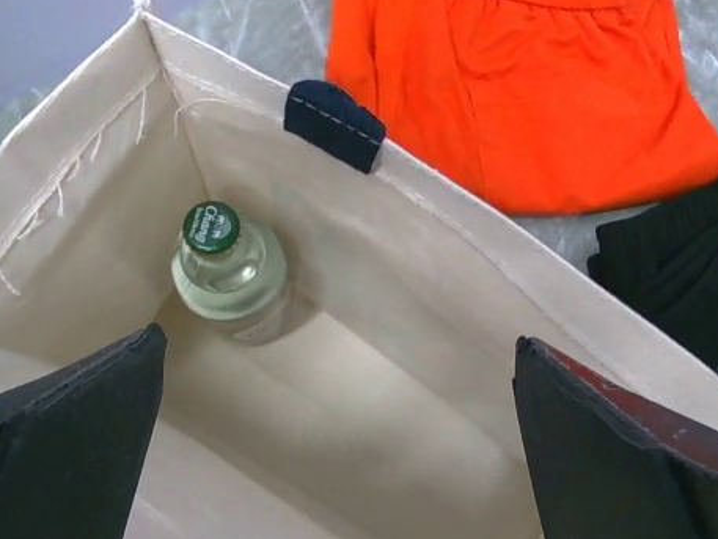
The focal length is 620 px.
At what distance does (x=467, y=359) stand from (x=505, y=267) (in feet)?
0.40

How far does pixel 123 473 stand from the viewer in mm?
126

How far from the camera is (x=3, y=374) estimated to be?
0.714 ft

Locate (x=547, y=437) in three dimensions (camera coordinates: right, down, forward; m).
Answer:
(0.037, 0.033, 0.121)

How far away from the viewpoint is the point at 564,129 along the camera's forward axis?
49.2 centimetres

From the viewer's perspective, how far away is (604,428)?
0.09 meters

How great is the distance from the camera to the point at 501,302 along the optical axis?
0.25 m

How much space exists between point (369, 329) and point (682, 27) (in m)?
0.42

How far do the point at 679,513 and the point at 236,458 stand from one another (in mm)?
378

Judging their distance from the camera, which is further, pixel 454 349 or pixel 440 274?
pixel 454 349

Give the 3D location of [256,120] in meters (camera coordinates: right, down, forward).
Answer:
(-0.040, -0.058, 0.242)

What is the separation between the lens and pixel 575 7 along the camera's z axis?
0.53 m

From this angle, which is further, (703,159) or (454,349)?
(703,159)

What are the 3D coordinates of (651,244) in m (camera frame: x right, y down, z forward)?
(0.215, -0.018, 0.449)

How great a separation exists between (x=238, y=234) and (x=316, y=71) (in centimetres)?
26.4

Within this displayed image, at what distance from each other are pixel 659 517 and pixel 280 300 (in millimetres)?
326

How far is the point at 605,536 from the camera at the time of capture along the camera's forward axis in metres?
0.09

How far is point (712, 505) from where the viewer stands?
64 millimetres

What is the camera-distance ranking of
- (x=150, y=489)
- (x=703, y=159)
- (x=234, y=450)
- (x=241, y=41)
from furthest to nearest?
(x=241, y=41), (x=703, y=159), (x=234, y=450), (x=150, y=489)

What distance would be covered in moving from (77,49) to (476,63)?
32.6 centimetres

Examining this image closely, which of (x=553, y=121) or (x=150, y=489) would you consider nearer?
(x=150, y=489)

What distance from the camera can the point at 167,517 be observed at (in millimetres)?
208

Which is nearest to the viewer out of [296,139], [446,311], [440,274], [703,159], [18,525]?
[18,525]
